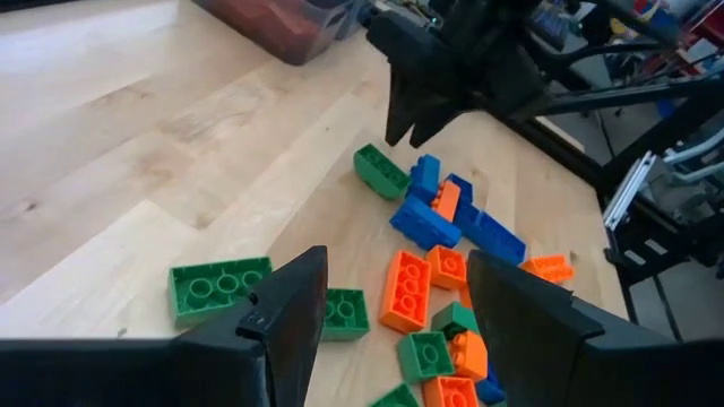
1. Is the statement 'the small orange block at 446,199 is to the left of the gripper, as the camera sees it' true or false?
False.
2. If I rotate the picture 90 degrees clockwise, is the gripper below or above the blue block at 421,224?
Above.
